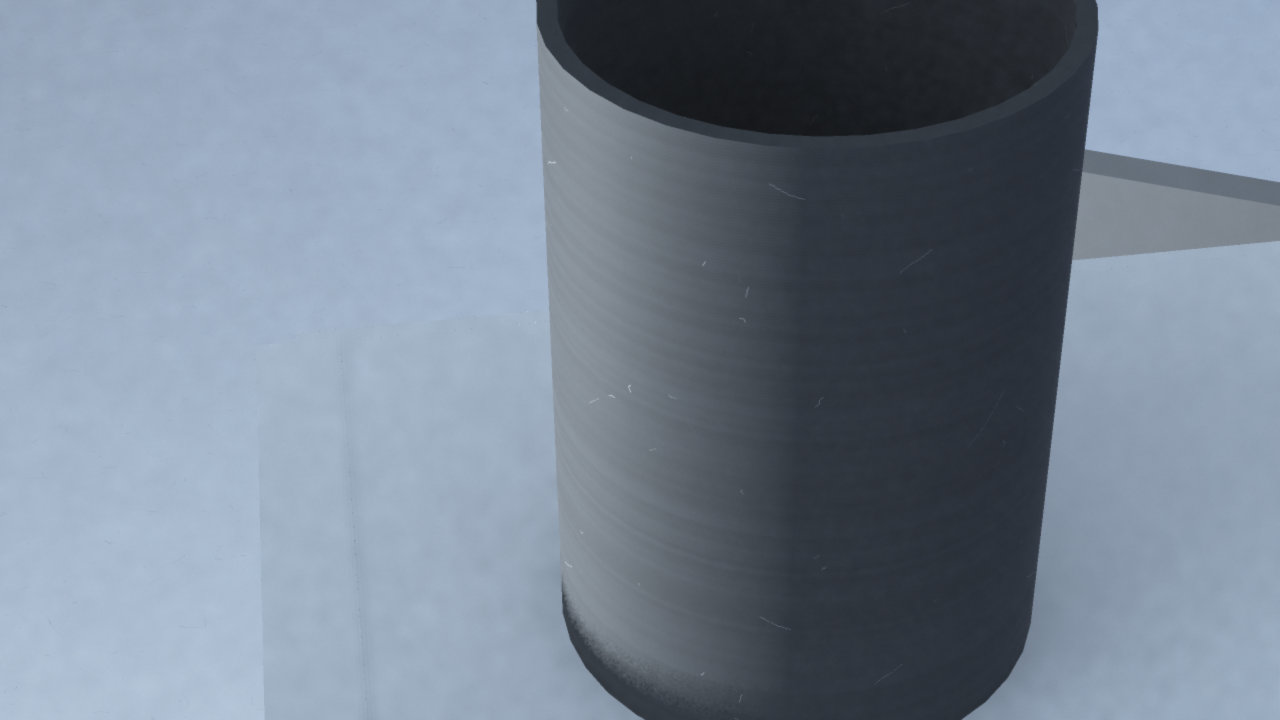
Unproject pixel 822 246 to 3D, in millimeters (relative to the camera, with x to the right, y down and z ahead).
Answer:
(24, -15, 316)

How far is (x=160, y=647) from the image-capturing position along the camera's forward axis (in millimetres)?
2120

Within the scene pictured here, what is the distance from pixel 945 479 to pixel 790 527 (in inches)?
0.93

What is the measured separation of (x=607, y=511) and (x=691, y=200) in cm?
6.5

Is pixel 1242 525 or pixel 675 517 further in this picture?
pixel 1242 525

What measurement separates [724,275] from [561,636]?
0.098 metres

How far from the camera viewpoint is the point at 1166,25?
3.014 m

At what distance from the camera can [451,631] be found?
39.9 cm

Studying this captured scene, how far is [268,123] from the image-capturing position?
2849mm

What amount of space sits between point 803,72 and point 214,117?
254.4 cm

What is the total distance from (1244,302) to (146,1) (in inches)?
109.35

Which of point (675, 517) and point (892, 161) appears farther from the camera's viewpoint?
point (675, 517)

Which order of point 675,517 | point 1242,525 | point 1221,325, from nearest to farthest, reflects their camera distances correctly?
point 675,517 → point 1242,525 → point 1221,325

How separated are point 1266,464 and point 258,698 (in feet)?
5.631

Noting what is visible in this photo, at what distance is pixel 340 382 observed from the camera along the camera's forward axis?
454 mm

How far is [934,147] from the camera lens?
1.016 feet

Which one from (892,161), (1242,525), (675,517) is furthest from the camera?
(1242,525)

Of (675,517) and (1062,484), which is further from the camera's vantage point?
(1062,484)

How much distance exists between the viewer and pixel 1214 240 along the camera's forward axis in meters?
1.086

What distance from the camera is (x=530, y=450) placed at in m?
0.438

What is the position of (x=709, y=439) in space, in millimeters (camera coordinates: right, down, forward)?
(10, 11, 339)

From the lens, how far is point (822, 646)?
35.9 centimetres

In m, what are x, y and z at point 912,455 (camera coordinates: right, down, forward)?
(0.039, 0.014, 0.340)
